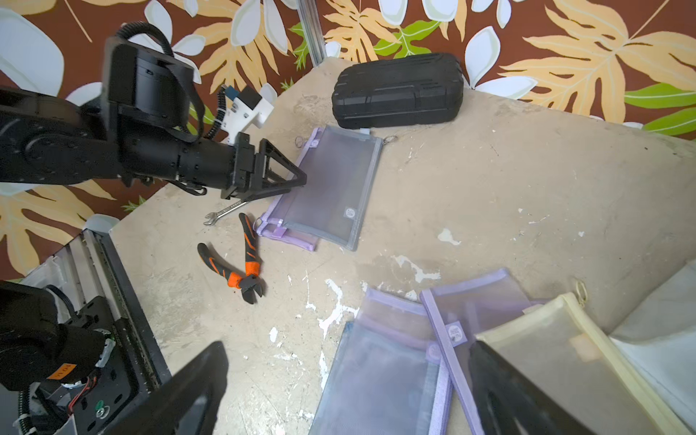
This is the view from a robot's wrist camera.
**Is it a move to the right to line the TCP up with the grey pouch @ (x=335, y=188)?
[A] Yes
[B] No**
B

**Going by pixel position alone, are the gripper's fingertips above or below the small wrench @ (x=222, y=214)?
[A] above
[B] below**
B

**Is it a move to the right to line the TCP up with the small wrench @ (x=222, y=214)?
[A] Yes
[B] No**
B

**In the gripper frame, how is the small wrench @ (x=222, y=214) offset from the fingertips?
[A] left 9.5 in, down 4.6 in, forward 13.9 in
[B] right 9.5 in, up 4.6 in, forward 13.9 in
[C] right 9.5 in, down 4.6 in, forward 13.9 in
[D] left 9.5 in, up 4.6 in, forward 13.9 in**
A

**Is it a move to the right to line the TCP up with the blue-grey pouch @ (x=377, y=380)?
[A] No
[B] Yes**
B

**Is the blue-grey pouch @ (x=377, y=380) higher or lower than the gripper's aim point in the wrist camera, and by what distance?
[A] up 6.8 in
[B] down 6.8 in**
B

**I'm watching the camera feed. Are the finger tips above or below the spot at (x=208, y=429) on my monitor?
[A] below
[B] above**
B

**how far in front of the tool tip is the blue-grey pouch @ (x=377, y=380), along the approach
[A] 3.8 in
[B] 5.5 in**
A

